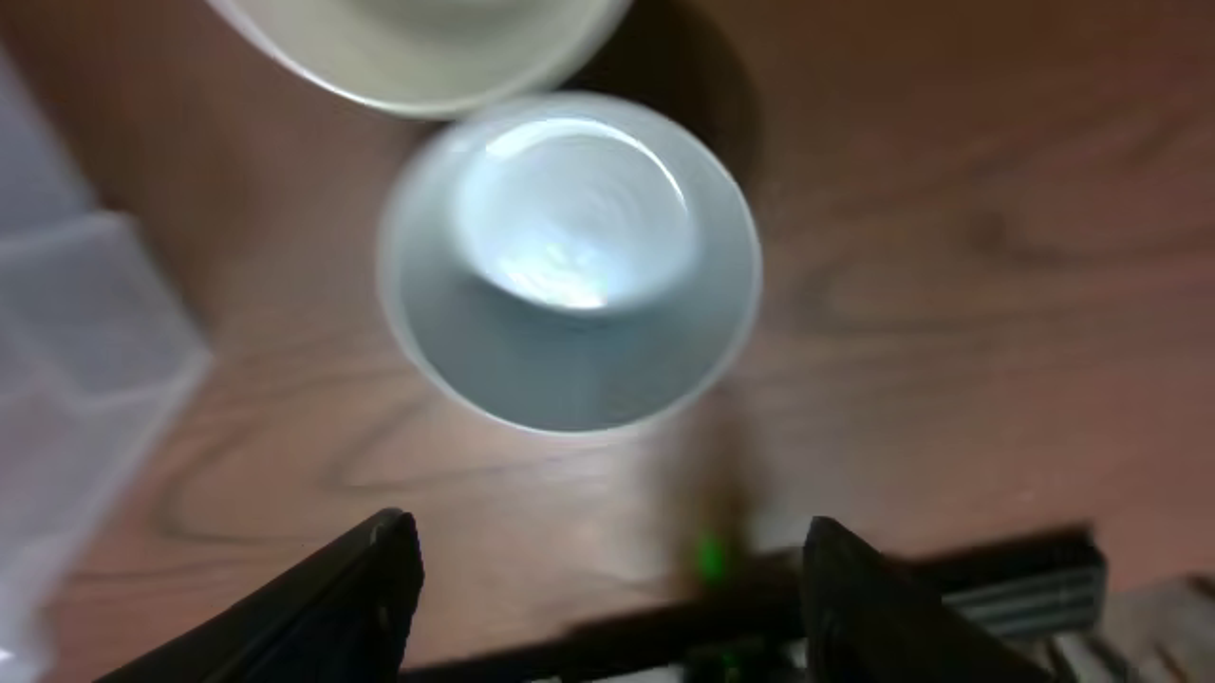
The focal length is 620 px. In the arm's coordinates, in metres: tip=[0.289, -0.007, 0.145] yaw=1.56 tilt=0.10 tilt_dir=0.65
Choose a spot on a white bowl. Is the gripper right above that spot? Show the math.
White bowl: at (566, 179)
Spot straight below the gripper: (580, 229)
Error right in the picture: about -0.004 m
Error up in the picture: about 0.020 m
Picture right, in the arm's axes = (cos(yaw), sin(yaw)) = (cos(1.56), sin(1.56)) = (0.011, 1.000)
Picture up, in the arm's axes = (-sin(yaw), cos(yaw)) = (-1.000, 0.011)
Move = error right * picture right + error up * picture up = -0.004 * (0.011, 1.000) + 0.020 * (-1.000, 0.011) = (-0.020, -0.004) m
Target = tip + move = (0.289, -0.007) + (-0.020, -0.004) = (0.269, -0.011) m
Length of the move = sqrt((-0.020)^2 + (-0.004)^2) = 0.02040 m
Lined up (within 0.02 m)? 0.02040 >= 0.02, so no
